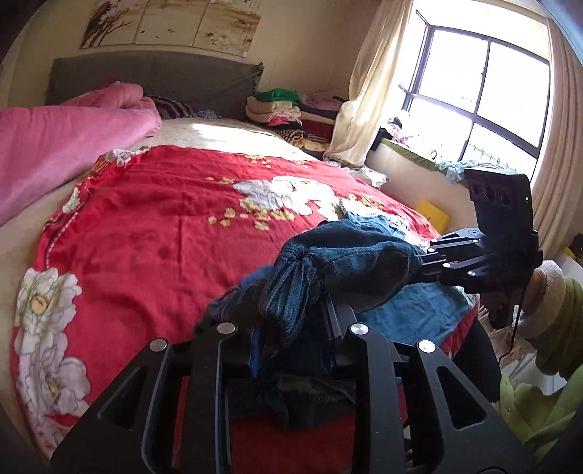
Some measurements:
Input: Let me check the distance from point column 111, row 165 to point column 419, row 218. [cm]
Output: 84.9cm.
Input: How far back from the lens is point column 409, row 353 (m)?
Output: 0.070m.
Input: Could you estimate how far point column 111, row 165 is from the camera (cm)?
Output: 36.5cm.
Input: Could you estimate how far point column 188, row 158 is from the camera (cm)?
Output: 52.2cm.
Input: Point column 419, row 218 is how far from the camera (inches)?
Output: 24.5in.
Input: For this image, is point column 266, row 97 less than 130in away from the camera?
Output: Yes.
